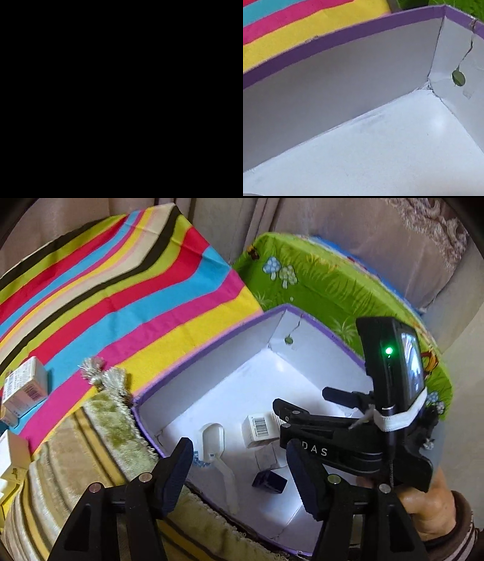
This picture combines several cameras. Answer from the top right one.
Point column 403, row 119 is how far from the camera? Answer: 24.7 centimetres
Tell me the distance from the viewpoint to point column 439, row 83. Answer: 25.1 centimetres
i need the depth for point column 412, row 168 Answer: 21.2 centimetres
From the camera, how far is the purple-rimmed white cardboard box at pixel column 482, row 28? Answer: 16.9 centimetres
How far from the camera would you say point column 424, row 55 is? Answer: 22.7 centimetres
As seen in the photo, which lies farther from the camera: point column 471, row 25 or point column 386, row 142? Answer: point column 386, row 142
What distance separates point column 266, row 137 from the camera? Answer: 20.4 centimetres
